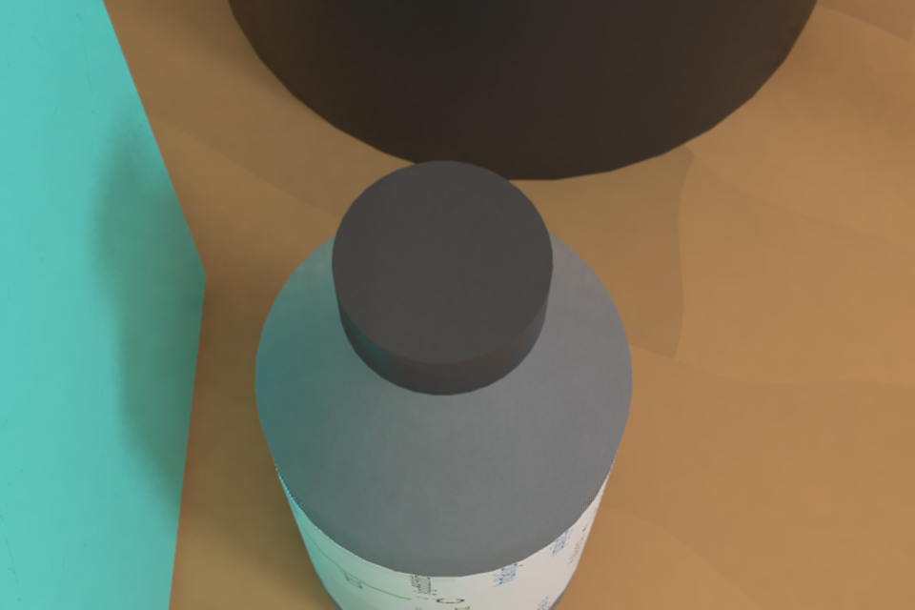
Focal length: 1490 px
1. Which has the lower depth value, point <221, 154> or the bottle at <443, 397>?
the bottle at <443, 397>
2. Give me the range from the camera to point <550, 339>.
220 millimeters
3. Tell me which of point <640, 340> and point <355, 526> sits nearer to the lens.
point <355, 526>
4. What's the distance from my viewpoint to point <436, 233>?
203 millimeters
5. What is the depth value of point <104, 605>?
268 millimeters
6. How far are the bottle at <443, 397> and point <355, 526> from each other?
31 millimeters
